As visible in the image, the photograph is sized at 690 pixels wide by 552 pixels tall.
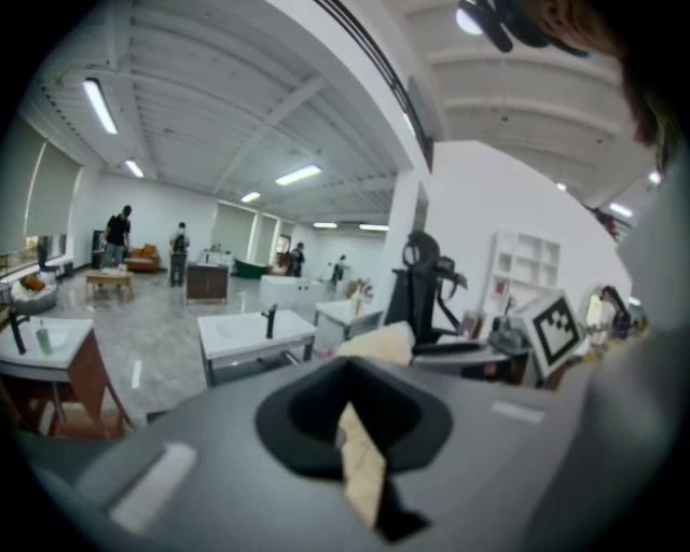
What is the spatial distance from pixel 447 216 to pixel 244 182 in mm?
4530

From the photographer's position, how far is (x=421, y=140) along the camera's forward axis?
2432 mm

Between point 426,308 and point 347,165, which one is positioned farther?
point 347,165

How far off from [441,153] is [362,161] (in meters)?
1.613

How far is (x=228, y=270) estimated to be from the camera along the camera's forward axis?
8.573 ft

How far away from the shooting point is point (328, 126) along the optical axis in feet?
5.067

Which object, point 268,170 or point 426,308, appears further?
point 268,170

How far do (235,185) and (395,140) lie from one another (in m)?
4.258

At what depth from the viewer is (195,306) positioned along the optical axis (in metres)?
2.225

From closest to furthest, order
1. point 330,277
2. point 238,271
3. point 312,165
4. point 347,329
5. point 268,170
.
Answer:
point 347,329 < point 312,165 < point 268,170 < point 238,271 < point 330,277

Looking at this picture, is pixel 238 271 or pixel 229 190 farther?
pixel 238 271

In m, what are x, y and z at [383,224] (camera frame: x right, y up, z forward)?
(1.132, 1.568, 4.774)

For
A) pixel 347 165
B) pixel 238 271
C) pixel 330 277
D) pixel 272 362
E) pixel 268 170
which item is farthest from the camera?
pixel 330 277

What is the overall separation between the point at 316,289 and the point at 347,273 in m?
1.929

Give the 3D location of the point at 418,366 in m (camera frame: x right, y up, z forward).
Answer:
(0.080, -0.099, 0.157)

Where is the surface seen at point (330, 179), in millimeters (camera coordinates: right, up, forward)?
(-317, 1938, 2969)

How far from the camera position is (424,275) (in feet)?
1.887

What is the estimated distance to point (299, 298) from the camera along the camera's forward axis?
354.8cm

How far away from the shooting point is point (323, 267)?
245.98 inches

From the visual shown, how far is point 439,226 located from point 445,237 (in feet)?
0.703

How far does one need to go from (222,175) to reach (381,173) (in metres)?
3.403

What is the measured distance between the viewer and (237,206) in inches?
170.93

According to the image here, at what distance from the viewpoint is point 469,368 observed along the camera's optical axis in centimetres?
12.4
